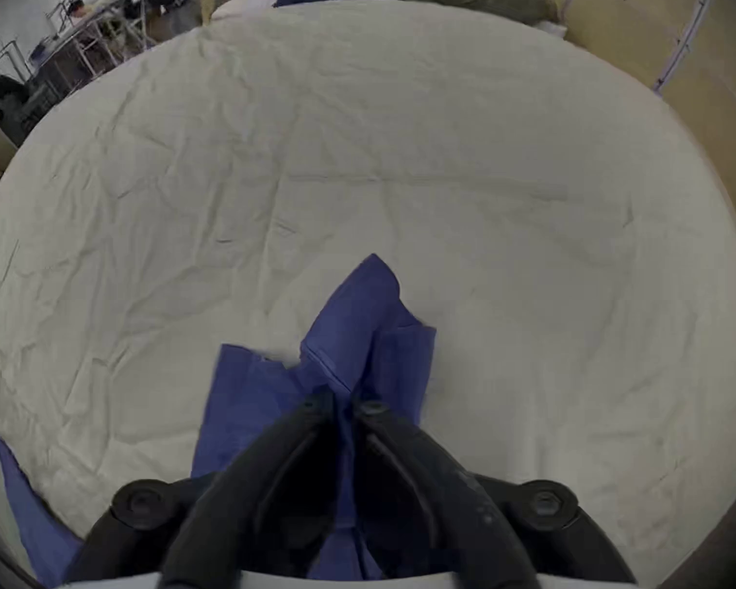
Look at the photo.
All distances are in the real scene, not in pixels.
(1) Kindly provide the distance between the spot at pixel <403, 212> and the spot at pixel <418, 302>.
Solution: 5.7 centimeters.
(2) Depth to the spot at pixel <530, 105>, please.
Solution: 20.9 centimeters.
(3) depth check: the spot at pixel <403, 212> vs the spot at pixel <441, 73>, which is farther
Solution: The spot at pixel <441, 73>.
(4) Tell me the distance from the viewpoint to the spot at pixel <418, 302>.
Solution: 14.8 centimeters.
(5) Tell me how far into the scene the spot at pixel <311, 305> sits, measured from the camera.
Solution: 14.6 centimeters.
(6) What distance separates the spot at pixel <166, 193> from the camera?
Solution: 17.0 centimeters.
